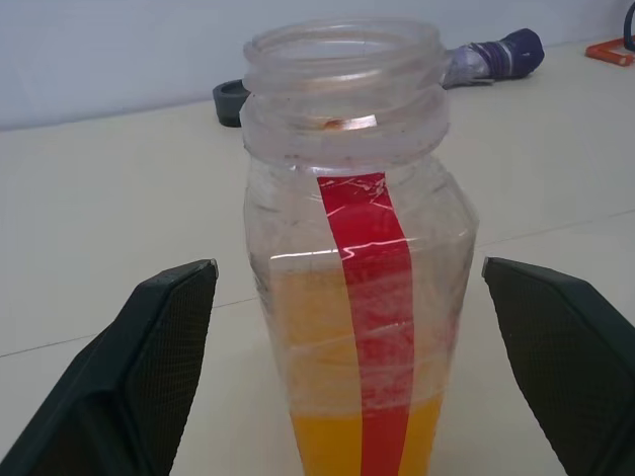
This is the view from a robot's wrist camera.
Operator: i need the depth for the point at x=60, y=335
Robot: 23.6 cm
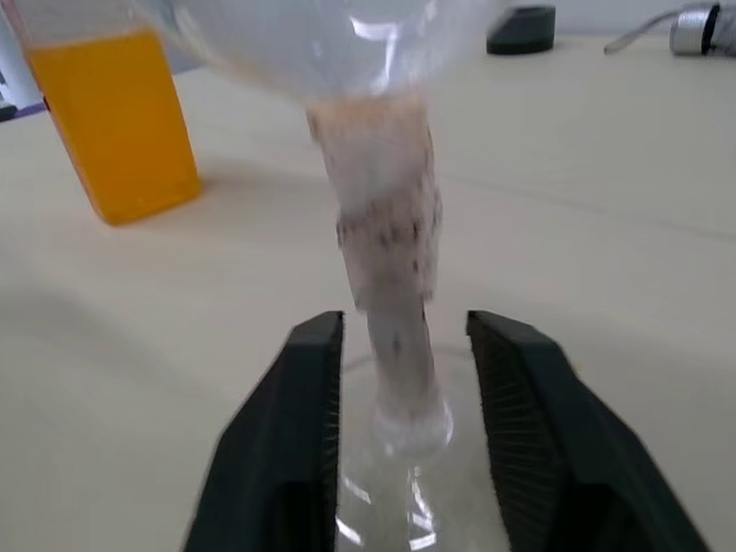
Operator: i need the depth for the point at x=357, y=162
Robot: 7.6 cm
